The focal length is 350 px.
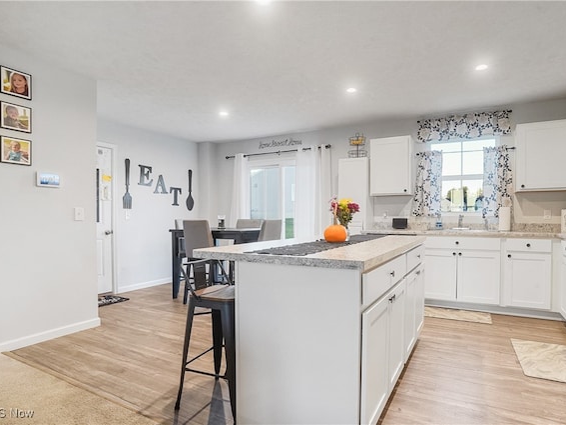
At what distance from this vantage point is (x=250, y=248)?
2.07 meters

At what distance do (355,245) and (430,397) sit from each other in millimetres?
1050

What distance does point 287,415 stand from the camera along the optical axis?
169 centimetres

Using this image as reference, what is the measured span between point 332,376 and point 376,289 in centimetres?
46

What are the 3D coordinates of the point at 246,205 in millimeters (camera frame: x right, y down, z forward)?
(-678, -130, 6573)

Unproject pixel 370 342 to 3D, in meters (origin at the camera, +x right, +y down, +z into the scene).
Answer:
(0.41, 0.60, 1.62)

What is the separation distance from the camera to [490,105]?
14.0 ft

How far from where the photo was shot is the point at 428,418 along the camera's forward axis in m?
1.94

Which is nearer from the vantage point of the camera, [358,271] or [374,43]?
[358,271]

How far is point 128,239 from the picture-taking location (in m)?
5.51

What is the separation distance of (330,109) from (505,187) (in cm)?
242

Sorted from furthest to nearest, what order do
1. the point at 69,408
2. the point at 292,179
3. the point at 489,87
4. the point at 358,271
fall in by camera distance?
1. the point at 292,179
2. the point at 489,87
3. the point at 69,408
4. the point at 358,271

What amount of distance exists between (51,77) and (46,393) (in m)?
2.66

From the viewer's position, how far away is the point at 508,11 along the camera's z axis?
89.4 inches

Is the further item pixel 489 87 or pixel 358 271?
pixel 489 87

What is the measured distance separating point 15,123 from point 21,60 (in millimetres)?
552

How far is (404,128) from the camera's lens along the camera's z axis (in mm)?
4990

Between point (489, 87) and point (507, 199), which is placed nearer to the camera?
point (489, 87)

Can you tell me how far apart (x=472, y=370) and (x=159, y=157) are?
5346 millimetres

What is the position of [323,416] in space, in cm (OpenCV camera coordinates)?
(19, 92, 160)

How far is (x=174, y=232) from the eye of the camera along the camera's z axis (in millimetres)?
4906

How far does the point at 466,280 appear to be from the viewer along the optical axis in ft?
13.3

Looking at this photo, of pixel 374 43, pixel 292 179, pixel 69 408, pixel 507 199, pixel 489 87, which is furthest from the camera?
pixel 292 179
